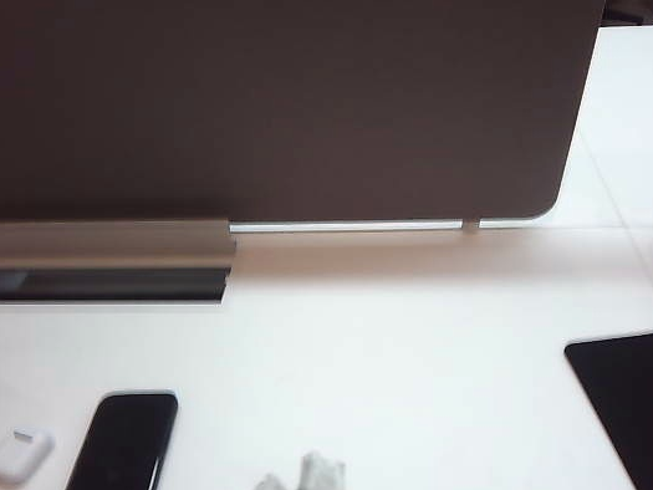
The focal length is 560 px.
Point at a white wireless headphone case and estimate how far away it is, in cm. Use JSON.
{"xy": [19, 455], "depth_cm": 55.0}
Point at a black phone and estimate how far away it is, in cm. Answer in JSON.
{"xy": [117, 471], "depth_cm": 53.6}
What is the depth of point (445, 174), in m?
0.709
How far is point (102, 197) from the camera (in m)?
0.762
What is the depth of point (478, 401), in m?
0.580
